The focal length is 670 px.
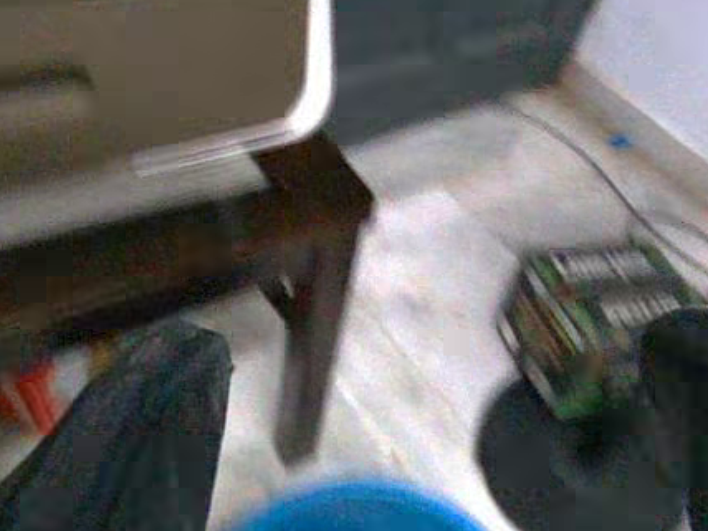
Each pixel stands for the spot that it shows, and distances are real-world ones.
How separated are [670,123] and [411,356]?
0.743 m

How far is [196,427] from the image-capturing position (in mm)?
88

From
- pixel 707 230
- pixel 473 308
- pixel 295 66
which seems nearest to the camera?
pixel 295 66

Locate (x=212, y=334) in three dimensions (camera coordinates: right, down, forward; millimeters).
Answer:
(-20, 10, 97)

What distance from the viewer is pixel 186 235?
17.61 inches

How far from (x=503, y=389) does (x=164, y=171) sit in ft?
2.108

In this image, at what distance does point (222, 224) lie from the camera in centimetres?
46.1

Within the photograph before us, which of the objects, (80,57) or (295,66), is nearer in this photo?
(80,57)

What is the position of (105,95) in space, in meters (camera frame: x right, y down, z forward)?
(-0.114, -0.078, 0.319)

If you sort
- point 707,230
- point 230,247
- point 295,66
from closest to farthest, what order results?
point 295,66 < point 230,247 < point 707,230

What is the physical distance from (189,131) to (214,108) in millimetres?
17

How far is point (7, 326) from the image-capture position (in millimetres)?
388

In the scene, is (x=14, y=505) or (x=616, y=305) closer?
(x=14, y=505)

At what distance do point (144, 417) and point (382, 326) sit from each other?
882 millimetres

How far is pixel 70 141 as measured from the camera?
323 millimetres

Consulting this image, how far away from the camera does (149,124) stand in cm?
33.8

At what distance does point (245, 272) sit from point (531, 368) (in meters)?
0.535

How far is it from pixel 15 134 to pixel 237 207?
7.08 inches

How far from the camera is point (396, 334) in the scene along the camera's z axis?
94.3cm

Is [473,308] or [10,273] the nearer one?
[10,273]

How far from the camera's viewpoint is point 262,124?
14.68 inches

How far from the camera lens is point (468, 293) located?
1.008 metres

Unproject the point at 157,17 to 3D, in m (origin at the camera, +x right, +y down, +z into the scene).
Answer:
(-0.088, -0.112, 0.314)
